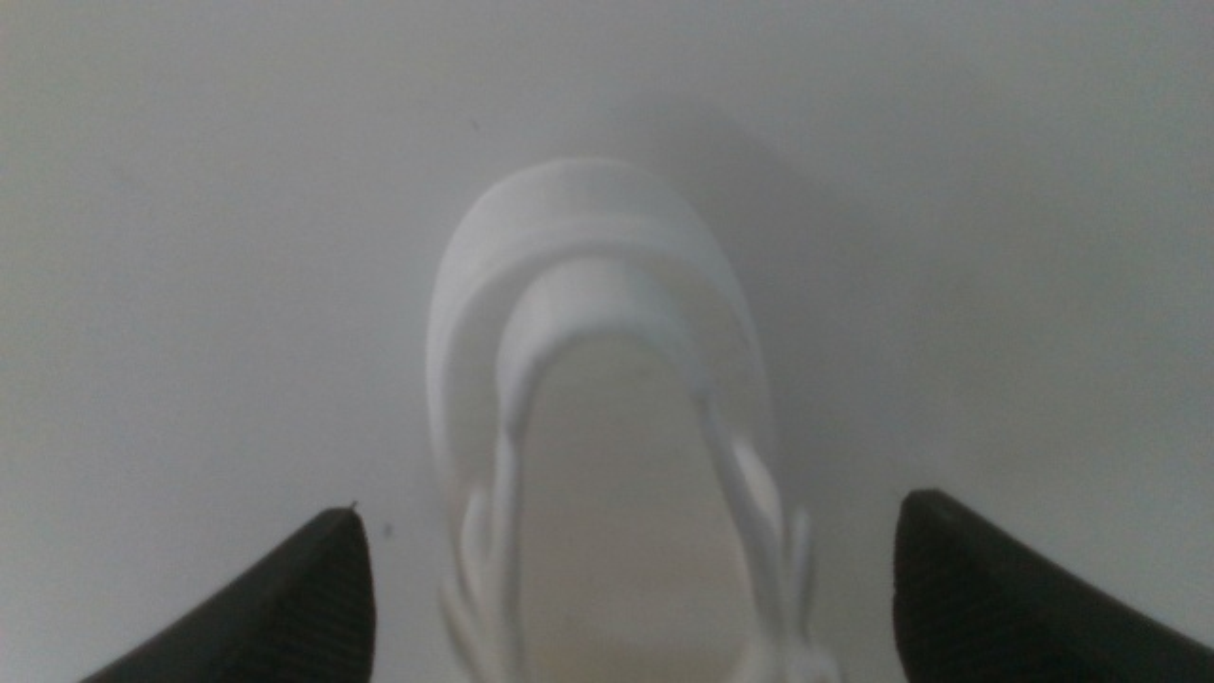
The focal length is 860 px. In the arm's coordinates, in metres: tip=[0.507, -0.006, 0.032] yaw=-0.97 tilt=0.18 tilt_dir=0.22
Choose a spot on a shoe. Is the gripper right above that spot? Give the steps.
Shoe: pixel (607, 418)
Going straight down, the gripper lands at: (629, 492)
Error right in the image ≈ -0.003 m
Error up in the image ≈ 0.013 m
Image right, in the arm's axes = (cos(yaw), sin(yaw)) = (cos(-0.97), sin(-0.97)) = (0.565, -0.825)
Image up, in the arm's axes = (-sin(yaw), cos(yaw)) = (0.825, 0.565)
Move = error right × image right + error up × image up = -0.003 × (0.565, -0.825) + 0.013 × (0.825, 0.565) = (0.009, 0.010) m
Target = tip + move = (0.507, -0.006) + (0.009, 0.010) = (0.516, 0.004) m
Distance to move = √(0.009² + 0.010²) = 0.013 m
Lined up (within 0.02 m)? 0.013 < 0.02, so yes
